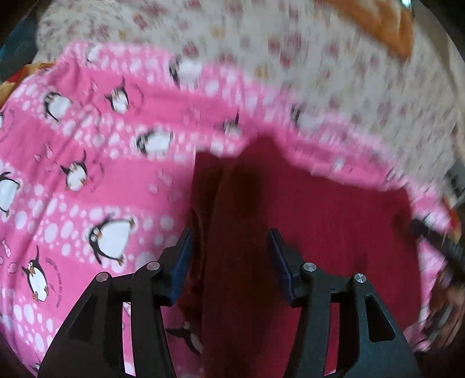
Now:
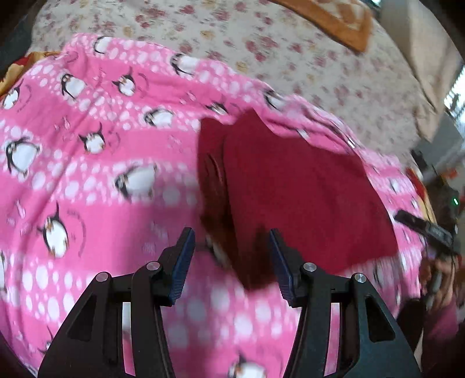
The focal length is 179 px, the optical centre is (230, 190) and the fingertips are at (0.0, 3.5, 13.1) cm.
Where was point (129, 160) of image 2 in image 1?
[107, 206]
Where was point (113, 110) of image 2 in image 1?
[101, 133]
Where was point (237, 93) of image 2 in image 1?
[255, 109]
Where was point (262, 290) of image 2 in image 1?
out of view
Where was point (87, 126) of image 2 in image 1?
[70, 155]
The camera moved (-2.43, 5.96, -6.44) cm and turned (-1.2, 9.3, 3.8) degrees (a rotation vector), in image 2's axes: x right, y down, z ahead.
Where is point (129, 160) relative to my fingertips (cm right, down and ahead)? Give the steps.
Same point in image 1: (107, 206)
Lens distortion: too large to triangulate
Depth by eye ≈ 19.6 cm
Right of the camera ≈ -12.5 cm
Down from the camera ≈ -3.8 cm
From the fingertips = (right, down, depth) − fingertips = (-12.5, -3.8, 19.6) − (0.0, 3.5, 13.1) = (-12.5, -7.3, 6.5) cm
Between the fingers? no
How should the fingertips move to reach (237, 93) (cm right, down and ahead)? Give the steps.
Same point in image 1: (255, 109)
Lens distortion: noticeable, but triangulation still works here
Without the rotation = (255, 109) rotated by (1.2, -9.3, -3.8) degrees = (220, 104)
Parallax in x = 220 − 237 = -17 px
Pixels from centre = 220 − 230 = -10 px
Depth = (focal length × move right − pixels from centre × move ahead) / parallax = (179 × (-2.43) − (-10) × (-6.44)) / (-17) = (-434.97 − 64.4) / (-17) = -499.37 / (-17) = 29.4 cm
Right of the camera ≈ 1.4 cm
Down from the camera ≈ -17.7 cm
From the fingertips = (right, down, depth) − fingertips = (1.4, -17.7, 29.4) − (0.0, 3.5, 13.1) = (1.4, -21.2, 16.3) cm
Between the fingers? no
